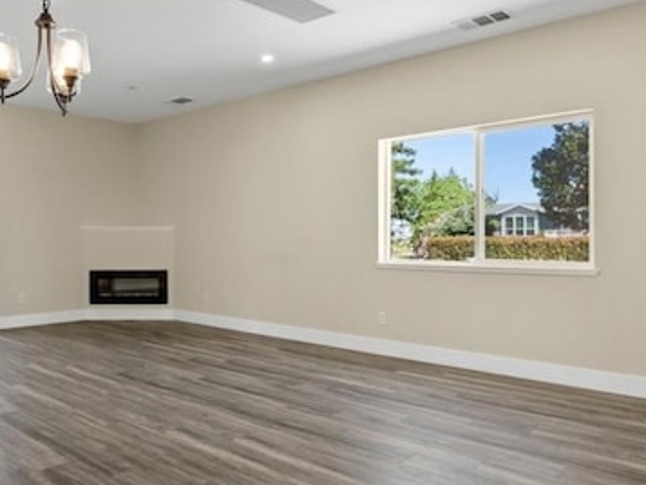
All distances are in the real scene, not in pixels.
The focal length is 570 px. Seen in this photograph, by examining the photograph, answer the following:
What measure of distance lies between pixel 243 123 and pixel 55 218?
2.87 metres

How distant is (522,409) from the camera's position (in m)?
4.17

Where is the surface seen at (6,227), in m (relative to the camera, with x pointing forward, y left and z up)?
(6.65, 4.01, 0.19)

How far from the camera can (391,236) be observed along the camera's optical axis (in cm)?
602

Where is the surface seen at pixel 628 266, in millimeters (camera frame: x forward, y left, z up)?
(4678, -2193, -176)

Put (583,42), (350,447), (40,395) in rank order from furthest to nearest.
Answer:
(583,42) > (40,395) > (350,447)

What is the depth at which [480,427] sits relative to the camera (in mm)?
3729

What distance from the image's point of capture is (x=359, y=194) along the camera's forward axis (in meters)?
6.04

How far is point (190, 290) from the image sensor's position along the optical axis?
7.66 m

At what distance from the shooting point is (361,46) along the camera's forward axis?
525cm

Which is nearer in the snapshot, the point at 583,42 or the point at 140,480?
the point at 140,480

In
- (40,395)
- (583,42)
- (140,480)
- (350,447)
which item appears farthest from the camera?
(583,42)

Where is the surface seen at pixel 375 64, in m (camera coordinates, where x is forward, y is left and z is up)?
(5.86, -0.49, 1.78)

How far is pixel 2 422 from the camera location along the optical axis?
3.29 metres

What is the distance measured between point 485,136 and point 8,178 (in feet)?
18.2

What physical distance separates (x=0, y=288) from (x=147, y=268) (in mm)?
1984

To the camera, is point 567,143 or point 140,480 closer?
point 140,480

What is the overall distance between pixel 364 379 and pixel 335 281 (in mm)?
1558

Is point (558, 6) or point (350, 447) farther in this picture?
point (558, 6)

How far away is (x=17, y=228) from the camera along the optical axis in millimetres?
6780

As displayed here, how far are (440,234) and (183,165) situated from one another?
12.3ft

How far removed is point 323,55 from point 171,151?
327 centimetres

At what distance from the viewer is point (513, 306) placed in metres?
5.18
